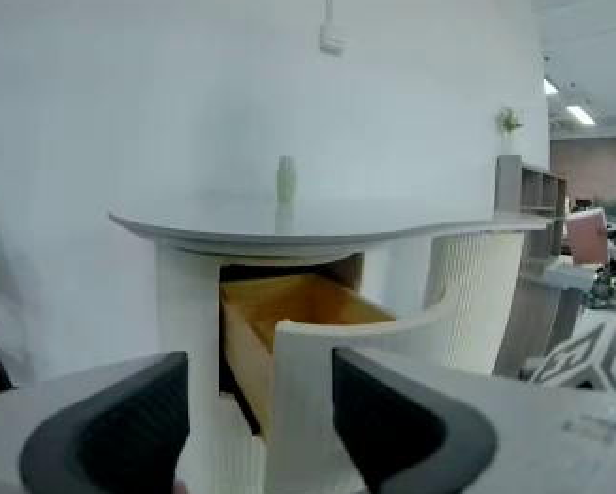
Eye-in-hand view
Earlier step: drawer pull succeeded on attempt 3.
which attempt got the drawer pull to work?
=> Attempt 3
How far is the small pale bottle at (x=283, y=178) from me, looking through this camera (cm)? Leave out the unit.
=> 76.7
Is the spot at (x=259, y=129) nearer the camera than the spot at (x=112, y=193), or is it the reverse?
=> spot at (x=112, y=193)
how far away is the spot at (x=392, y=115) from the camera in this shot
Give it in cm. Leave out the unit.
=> 105.5
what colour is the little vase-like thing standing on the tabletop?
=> Pale green
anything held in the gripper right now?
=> No, the jaws are open with nothing held between them.
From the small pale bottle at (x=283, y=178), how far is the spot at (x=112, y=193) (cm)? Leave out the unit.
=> 49.6
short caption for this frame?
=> Curved table with open drawer
